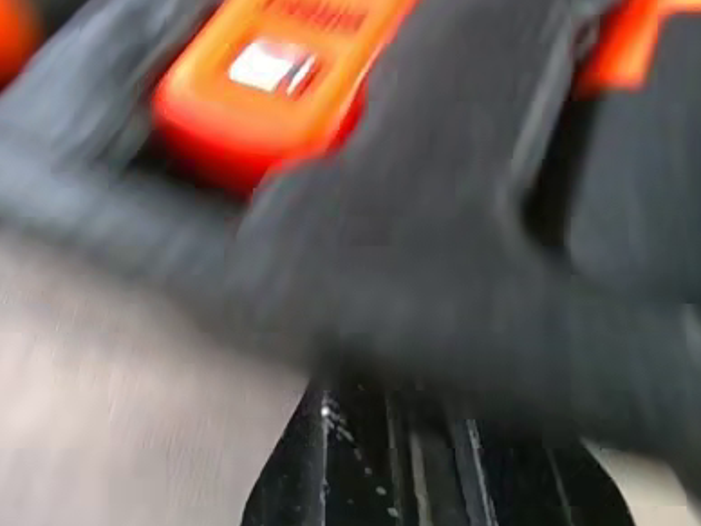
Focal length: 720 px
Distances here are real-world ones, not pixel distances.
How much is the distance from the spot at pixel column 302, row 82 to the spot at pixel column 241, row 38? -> 1.0 cm
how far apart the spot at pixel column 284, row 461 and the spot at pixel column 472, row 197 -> 3.1 cm
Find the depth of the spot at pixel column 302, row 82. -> 8.0 cm
